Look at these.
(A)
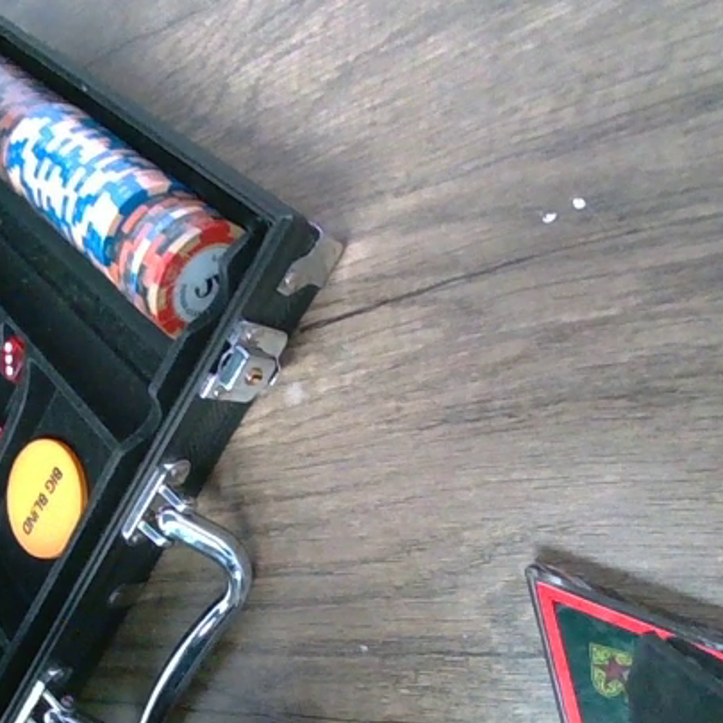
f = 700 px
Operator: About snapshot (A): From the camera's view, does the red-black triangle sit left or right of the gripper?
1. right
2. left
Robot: 1. right
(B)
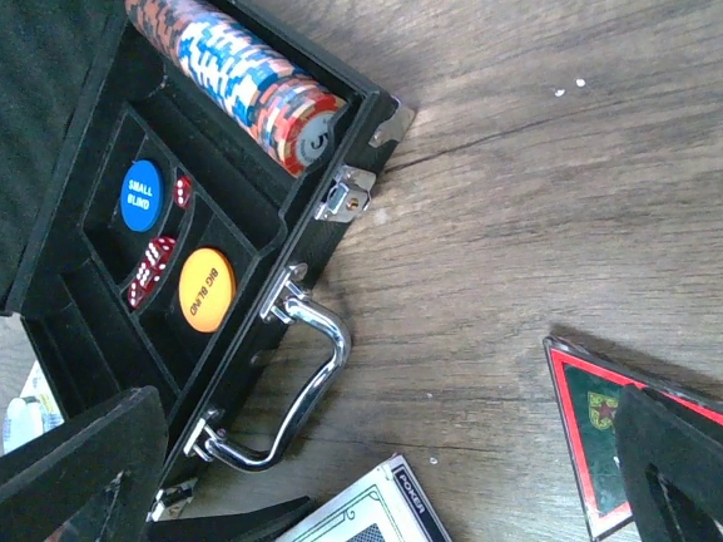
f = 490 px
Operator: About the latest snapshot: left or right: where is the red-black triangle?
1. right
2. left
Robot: 1. right
